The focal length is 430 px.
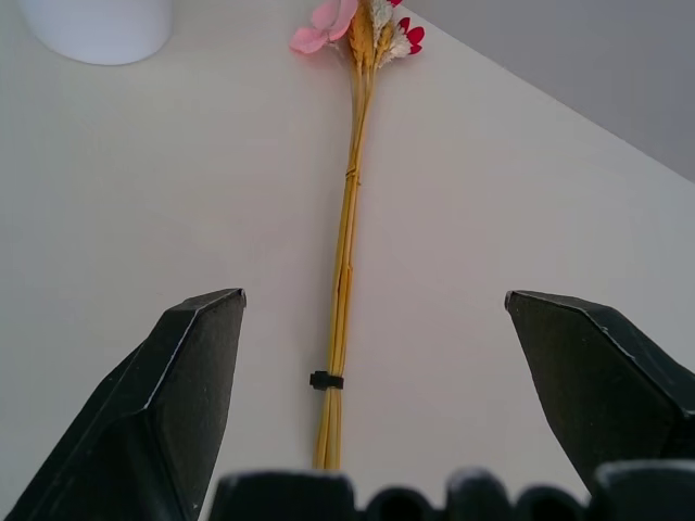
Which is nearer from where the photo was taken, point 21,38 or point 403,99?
point 21,38

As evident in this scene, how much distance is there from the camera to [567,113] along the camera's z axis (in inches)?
13.69

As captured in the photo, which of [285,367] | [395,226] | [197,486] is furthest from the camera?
[395,226]

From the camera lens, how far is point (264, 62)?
0.902 ft

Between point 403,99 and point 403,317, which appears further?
point 403,99

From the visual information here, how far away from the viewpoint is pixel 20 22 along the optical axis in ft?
0.770

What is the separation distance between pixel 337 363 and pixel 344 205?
3.51 inches

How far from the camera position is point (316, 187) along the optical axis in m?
0.242

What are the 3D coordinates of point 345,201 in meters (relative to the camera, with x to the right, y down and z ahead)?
(0.002, -0.033, 0.243)

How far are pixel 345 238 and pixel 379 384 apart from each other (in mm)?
78

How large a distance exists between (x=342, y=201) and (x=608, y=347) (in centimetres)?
18.6

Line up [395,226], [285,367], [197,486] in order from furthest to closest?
[395,226], [285,367], [197,486]

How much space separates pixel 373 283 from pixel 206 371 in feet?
0.510

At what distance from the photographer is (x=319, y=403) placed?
19.2 centimetres

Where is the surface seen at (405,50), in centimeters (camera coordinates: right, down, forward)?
(4.6, -15.1, 30.7)

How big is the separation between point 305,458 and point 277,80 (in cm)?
22.0

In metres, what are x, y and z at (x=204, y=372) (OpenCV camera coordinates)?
(-0.024, 0.020, 0.075)

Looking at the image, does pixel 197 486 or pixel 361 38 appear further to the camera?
pixel 361 38

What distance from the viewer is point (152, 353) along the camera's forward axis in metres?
0.066

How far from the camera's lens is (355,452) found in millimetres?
188

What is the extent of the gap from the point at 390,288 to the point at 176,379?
0.560ft

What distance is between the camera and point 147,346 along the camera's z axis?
0.067 m

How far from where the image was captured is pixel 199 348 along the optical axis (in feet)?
0.237
